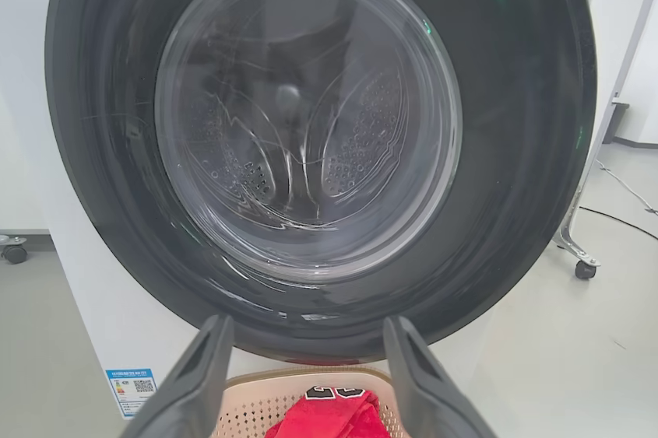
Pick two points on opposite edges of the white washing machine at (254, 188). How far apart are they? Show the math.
Actual size ≈ 52.9 cm
Opposite edges: (35, 188), (575, 188)
Size in pixels = 575 − 35 = 540 px
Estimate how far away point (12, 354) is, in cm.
75.5
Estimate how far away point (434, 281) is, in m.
0.410
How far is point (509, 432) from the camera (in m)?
0.625
